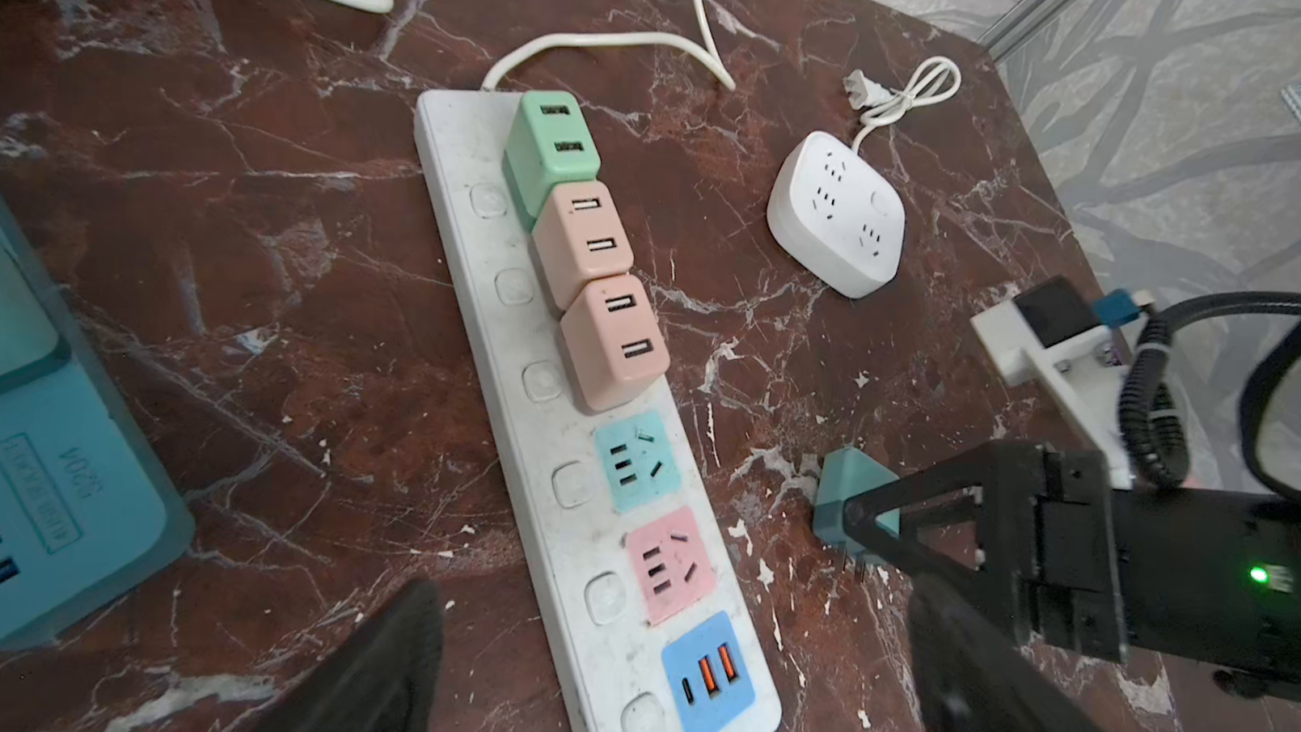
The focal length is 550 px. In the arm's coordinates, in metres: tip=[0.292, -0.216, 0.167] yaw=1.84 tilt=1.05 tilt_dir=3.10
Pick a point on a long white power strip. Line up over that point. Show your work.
Long white power strip: at (638, 717)
Spot straight below the gripper: (487, 620)
Error right in the picture ≈ 0.053 m
Error up in the picture ≈ -0.030 m
Picture right, in the arm's axes = (cos(yaw), sin(yaw)) = (cos(1.84), sin(1.84)) = (-0.266, 0.964)
Picture up, in the arm's axes = (-sin(yaw), cos(yaw)) = (-0.964, -0.266)
Move = error right * picture right + error up * picture up = 0.053 * (-0.266, 0.964) + (-0.030) * (-0.964, -0.266) = (0.015, 0.059) m
Goal = tip + move = (0.292, -0.216) + (0.015, 0.059) = (0.307, -0.157) m
Length of the move = sqrt(0.015^2 + 0.059^2) = 0.061 m
Already lined up (within 0.02 m)? 0.061 >= 0.02, so no
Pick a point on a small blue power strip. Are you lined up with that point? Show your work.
Small blue power strip: at (44, 515)
Spot straight below the gripper: (487, 620)
Error right in the picture ≈ -0.130 m
Error up in the picture ≈ 0.025 m
Picture right, in the arm's axes = (cos(yaw), sin(yaw)) = (cos(1.84), sin(1.84)) = (-0.266, 0.964)
Picture up, in the arm's axes = (-sin(yaw), cos(yaw)) = (-0.964, -0.266)
Move = error right * picture right + error up * picture up = -0.130 * (-0.266, 0.964) + 0.025 * (-0.964, -0.266) = (0.010, -0.132) m
Goal = tip + move = (0.292, -0.216) + (0.010, -0.132) = (0.302, -0.348) m
Length of the move = sqrt(0.010^2 + (-0.132)^2) = 0.132 m
Lined up (within 0.02 m)? 0.132 >= 0.02, so no
